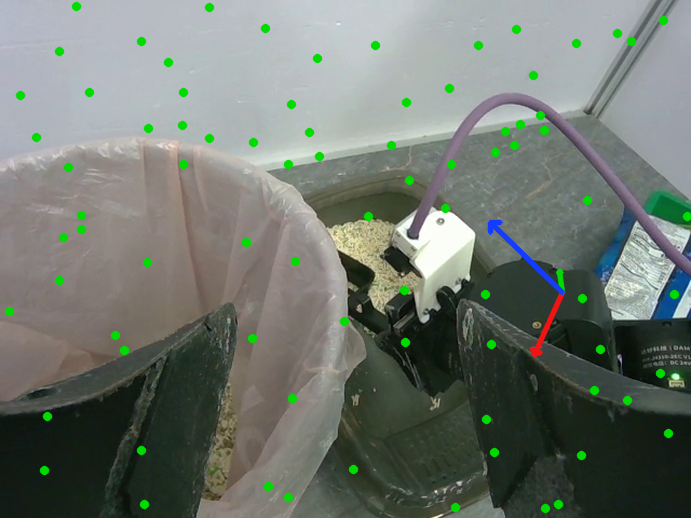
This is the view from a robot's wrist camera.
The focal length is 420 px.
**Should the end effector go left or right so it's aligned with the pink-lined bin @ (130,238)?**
left

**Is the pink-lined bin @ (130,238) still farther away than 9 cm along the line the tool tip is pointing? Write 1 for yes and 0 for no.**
1

